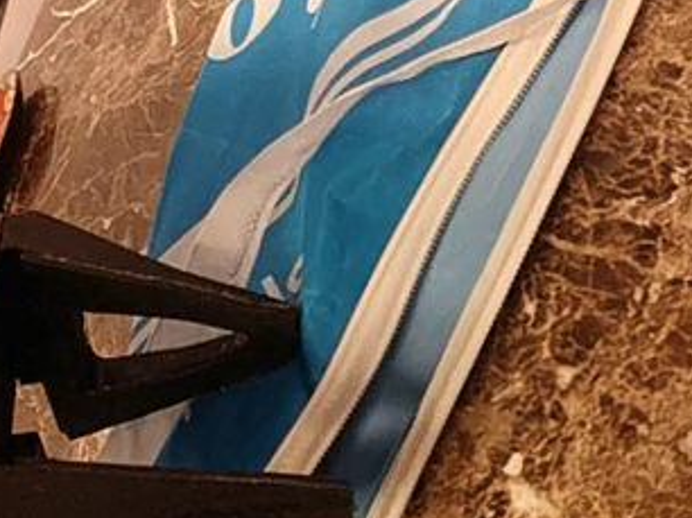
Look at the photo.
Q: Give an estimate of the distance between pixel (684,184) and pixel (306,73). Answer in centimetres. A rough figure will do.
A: 13 centimetres
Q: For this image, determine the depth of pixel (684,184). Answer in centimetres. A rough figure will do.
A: 17 centimetres
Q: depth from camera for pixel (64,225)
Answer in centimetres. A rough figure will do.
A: 19 centimetres
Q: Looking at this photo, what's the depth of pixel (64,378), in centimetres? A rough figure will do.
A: 20 centimetres
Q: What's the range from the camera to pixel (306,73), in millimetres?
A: 252 millimetres
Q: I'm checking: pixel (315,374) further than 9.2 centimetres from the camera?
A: yes
